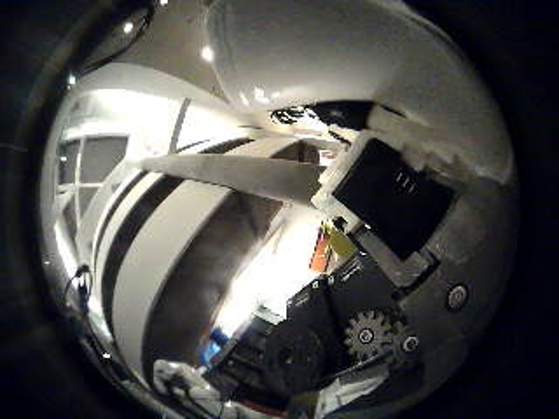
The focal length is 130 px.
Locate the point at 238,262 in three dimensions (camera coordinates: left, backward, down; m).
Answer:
(0.915, -2.869, 1.307)

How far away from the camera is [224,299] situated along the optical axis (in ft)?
8.625

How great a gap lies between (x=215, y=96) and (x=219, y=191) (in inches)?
125.52

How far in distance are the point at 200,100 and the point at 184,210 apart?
3.589 metres

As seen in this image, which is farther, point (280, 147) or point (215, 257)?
point (280, 147)

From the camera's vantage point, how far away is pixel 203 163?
7.502 ft

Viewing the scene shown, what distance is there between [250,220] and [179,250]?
1607 millimetres

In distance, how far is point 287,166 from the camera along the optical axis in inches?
70.20

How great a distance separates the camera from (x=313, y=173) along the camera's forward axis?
5.501 feet

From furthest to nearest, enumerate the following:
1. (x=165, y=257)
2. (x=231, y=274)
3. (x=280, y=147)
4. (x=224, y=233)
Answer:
(x=280, y=147) > (x=231, y=274) > (x=224, y=233) > (x=165, y=257)

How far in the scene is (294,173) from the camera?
5.762ft

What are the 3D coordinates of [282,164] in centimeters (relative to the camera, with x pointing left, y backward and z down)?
(-5.5, -180.4, -57.2)

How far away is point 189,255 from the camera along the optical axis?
1.573 meters

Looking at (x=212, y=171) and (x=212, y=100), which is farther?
(x=212, y=100)

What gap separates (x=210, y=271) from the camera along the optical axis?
203.9 centimetres

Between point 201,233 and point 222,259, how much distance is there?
84.6 centimetres

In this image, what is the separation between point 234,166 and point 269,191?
0.733 metres

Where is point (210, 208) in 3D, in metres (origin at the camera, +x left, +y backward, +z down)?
(1.037, -1.914, 0.038)

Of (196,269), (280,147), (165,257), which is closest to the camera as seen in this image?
(165,257)

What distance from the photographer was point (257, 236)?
11.067 ft

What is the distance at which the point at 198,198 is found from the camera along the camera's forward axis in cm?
209.8

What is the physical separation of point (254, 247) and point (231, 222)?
1335 mm

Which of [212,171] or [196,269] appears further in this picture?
[212,171]
